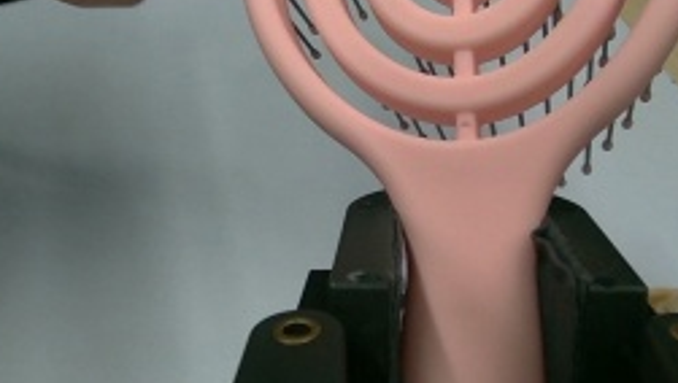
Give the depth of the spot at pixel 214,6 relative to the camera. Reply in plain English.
The depth of the spot at pixel 214,6 is 45.0 cm.
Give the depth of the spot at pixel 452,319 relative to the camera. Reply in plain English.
The depth of the spot at pixel 452,319 is 7.1 cm.
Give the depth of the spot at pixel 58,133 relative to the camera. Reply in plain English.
The depth of the spot at pixel 58,133 is 37.1 cm.
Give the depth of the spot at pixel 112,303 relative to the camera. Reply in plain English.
The depth of the spot at pixel 112,303 is 30.9 cm.
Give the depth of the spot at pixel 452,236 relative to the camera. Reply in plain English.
The depth of the spot at pixel 452,236 is 7.4 cm.
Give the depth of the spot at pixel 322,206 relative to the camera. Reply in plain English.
The depth of the spot at pixel 322,206 is 34.9 cm.
